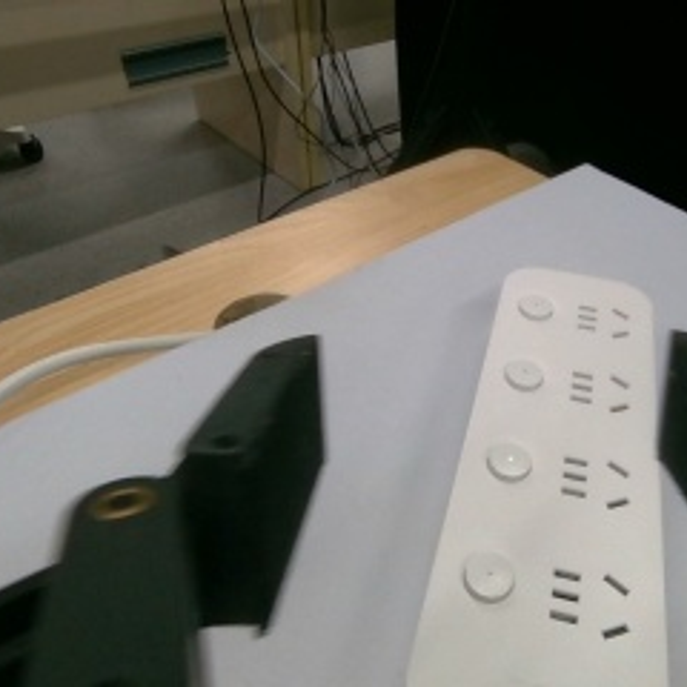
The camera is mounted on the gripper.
Q: Relative to the white power strip, is steering to the right a move toward or away from it?
A: Toward.
Q: Measuring sideways from the round button seen at (x=485, y=565), which edge of the frame, right or left, could a ruler reach only in the longest distance?
A: Left.
